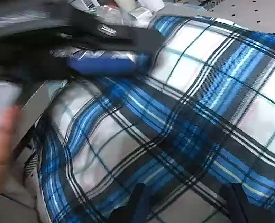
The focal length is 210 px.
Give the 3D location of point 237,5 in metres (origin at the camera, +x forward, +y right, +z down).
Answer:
(1.170, 0.615, -0.731)

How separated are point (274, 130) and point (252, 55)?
2.10 inches

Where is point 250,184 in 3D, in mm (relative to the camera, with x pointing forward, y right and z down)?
(95, 58, 38)

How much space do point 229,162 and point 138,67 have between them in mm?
101

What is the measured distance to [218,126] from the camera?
0.116 meters

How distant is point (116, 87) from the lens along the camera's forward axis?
18.0 centimetres

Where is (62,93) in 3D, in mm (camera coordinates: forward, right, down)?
(234, -87, -22)

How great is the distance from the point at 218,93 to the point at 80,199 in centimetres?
11.5

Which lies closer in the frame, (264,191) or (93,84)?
(264,191)

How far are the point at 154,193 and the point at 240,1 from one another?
1.498 metres

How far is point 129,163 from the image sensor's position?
0.131 m

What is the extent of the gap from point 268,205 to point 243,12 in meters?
1.327

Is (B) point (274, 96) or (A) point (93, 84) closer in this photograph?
(B) point (274, 96)

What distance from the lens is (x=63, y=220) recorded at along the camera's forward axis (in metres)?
0.126

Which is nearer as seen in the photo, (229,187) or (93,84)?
(229,187)

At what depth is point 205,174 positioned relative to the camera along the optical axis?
11.0 cm

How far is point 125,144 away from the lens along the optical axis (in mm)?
141

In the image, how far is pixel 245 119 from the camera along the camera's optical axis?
10.8 cm

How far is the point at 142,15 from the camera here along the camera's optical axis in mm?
674

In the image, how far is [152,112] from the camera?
0.145 metres

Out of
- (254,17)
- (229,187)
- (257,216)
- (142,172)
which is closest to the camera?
(257,216)

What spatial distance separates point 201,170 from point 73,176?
0.316 feet

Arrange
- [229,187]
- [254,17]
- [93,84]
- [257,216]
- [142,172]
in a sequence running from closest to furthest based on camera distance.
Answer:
[257,216] → [229,187] → [142,172] → [93,84] → [254,17]
